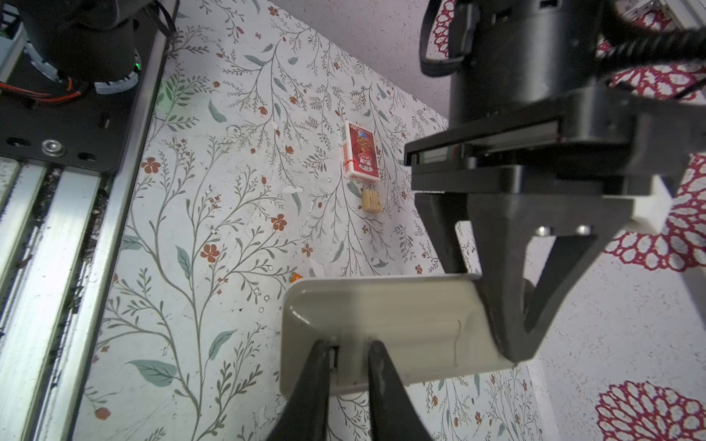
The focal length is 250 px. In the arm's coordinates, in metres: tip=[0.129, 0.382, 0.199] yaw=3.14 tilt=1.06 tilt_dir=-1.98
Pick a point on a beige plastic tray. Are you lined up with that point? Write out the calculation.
Beige plastic tray: at (381, 328)
Where the gripper would land, going straight down: (347, 355)
Gap right in the image ≈ 0.010 m
Gap up in the image ≈ 0.009 m
Image right, in the arm's axes = (cos(yaw), sin(yaw)) = (cos(3.14), sin(3.14)) = (-1.000, 0.002)
Image up, in the arm's axes = (-sin(yaw), cos(yaw)) = (-0.002, -1.000)
Move = gap right * image right + gap up * image up = 0.010 * (-1.000, 0.002) + 0.009 * (-0.002, -1.000) = (-0.010, -0.009) m
Target = tip + move = (0.129, 0.382) + (-0.010, -0.009) = (0.119, 0.373) m
Length of the move = sqrt((-0.010)^2 + (-0.009)^2) = 0.013 m
Lined up (within 0.02 m)? 0.013 < 0.02, so yes
